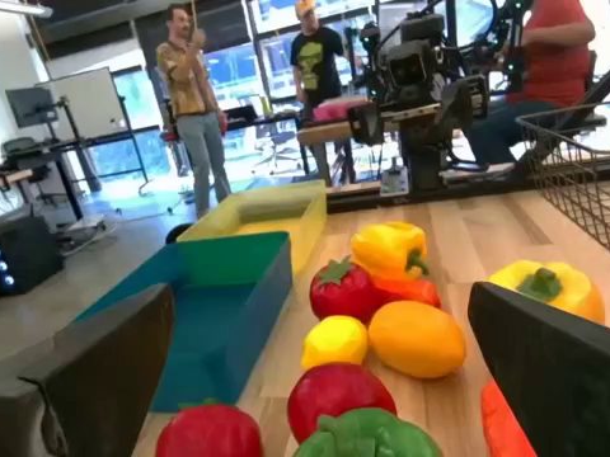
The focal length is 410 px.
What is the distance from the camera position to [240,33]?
387.9 centimetres

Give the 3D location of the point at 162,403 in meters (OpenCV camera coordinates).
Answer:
(-0.120, 0.147, 0.336)

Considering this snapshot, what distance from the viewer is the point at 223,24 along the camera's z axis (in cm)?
386.9

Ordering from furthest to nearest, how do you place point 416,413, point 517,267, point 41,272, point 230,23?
1. point 230,23
2. point 41,272
3. point 517,267
4. point 416,413

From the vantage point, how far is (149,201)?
4.63 m

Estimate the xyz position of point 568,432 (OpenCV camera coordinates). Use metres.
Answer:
(0.048, 0.038, 0.077)

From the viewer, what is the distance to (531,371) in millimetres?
86

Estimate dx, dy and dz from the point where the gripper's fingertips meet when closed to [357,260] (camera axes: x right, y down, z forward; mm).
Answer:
(55, 17, 366)

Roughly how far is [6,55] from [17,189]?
1.96 metres

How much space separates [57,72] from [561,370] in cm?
542.3

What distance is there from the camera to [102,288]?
2.79 meters

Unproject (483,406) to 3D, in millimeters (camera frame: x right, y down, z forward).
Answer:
(113, 114, 265)

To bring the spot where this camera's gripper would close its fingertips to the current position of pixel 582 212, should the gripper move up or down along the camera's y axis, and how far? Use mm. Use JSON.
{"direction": "up", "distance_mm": 41}

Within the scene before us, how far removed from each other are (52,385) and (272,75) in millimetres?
4195

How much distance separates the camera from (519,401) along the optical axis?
0.09m

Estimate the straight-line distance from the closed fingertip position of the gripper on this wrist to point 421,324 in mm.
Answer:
233

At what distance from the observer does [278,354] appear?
39.9 centimetres

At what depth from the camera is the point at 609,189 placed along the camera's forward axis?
628mm

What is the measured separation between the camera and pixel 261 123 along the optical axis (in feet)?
12.01

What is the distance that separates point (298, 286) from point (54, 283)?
126.56 inches

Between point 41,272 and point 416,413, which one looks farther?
point 41,272

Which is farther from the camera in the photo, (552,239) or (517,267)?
(552,239)

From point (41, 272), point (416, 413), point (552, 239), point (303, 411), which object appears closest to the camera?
point (303, 411)

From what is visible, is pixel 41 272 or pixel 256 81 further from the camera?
pixel 256 81

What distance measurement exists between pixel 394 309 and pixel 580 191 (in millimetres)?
464

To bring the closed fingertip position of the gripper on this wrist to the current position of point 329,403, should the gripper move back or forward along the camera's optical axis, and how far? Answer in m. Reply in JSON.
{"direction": "forward", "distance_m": 0.141}

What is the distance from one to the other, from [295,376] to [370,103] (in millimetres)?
377
